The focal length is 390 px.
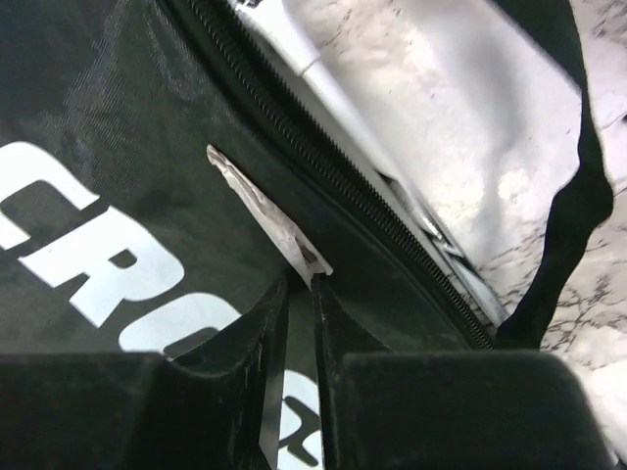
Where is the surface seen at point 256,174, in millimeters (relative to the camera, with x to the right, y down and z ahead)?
(-20, -21, 127)

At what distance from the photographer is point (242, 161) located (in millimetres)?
126

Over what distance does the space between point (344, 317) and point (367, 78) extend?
0.075 meters

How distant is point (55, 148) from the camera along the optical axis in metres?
0.133

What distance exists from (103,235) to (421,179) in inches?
4.69

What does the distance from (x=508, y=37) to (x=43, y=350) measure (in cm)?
21.8

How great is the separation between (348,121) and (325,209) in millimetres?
30

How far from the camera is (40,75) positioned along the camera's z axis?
0.123m

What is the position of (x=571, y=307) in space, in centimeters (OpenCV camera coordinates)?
(9.7, 2.7, 14.4)

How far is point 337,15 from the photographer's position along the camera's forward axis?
0.379ft

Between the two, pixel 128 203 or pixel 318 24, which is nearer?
pixel 318 24

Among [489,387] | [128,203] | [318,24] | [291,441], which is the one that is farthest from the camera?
[291,441]

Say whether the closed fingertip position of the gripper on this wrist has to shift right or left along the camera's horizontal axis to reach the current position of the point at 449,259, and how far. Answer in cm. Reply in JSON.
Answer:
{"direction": "right", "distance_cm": 5.1}

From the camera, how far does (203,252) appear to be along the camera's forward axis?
0.145 m

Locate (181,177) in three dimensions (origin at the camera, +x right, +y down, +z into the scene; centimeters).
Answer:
(-4.7, -2.1, 13.3)

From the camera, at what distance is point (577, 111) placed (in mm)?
119

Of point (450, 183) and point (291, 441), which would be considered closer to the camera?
point (450, 183)

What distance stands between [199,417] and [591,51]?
0.139 m

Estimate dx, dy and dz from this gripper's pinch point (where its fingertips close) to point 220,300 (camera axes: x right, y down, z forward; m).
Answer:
(-0.032, 0.006, 0.004)

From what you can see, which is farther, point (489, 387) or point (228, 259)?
point (228, 259)

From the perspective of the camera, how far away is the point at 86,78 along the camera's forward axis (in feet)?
0.401

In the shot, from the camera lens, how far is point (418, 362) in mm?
34

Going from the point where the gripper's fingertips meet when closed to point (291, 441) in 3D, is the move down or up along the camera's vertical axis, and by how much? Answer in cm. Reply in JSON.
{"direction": "down", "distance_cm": 7.6}

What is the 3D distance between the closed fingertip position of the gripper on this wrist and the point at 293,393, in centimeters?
5.3

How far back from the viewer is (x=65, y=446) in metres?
0.030

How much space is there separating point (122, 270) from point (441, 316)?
0.124m

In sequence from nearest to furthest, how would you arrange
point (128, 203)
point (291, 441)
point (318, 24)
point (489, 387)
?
point (489, 387) → point (318, 24) → point (128, 203) → point (291, 441)
